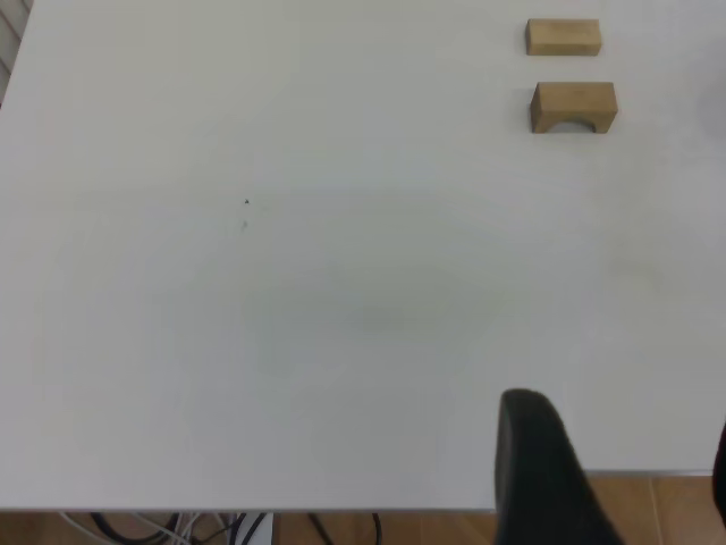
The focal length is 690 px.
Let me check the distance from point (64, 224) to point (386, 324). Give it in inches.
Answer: 10.6 inches
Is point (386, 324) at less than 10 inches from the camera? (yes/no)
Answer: No
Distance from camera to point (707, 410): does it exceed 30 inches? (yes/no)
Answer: No
